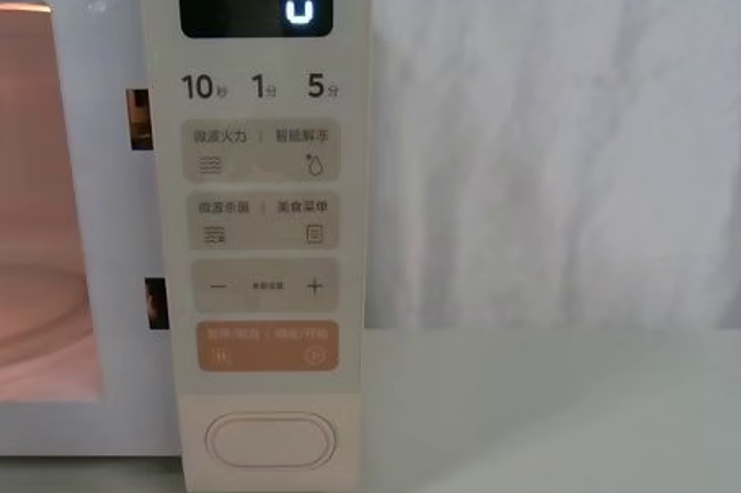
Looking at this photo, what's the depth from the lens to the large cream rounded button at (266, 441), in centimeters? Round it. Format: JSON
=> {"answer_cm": 29}
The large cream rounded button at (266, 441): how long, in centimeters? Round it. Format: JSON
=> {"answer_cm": 6}
